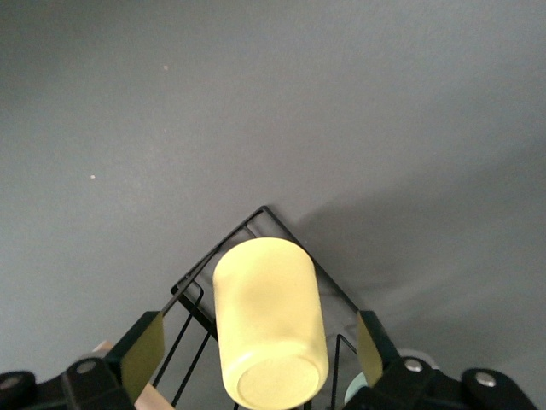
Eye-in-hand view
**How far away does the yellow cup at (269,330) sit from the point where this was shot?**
17.1 cm.

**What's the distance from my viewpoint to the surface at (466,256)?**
30.0 cm.

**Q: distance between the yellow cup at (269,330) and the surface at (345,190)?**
16.5 cm.

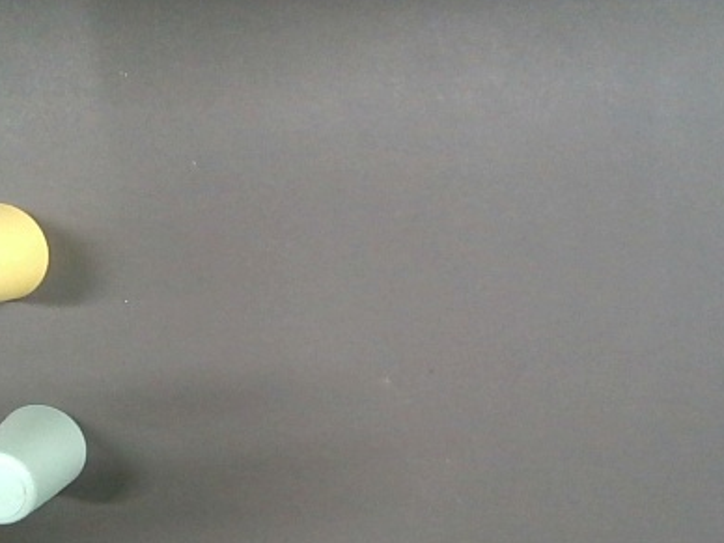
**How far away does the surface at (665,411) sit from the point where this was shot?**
59.9 cm.

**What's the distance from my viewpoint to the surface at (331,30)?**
54.6 cm.

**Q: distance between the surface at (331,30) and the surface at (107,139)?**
18.6 cm.

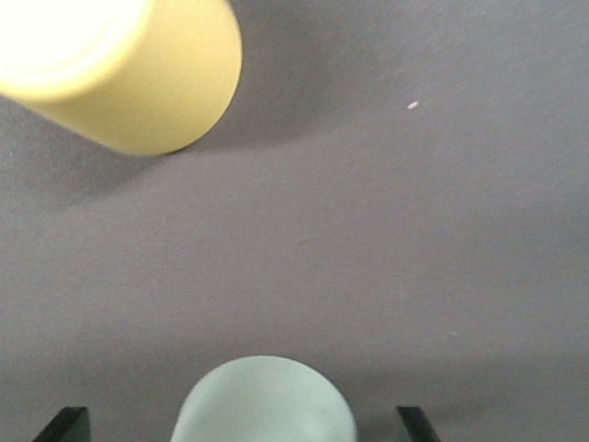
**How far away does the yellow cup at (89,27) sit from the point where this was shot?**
11.6 cm.

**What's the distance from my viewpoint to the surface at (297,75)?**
20.3 cm.

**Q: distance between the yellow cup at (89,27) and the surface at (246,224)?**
10.5 cm.

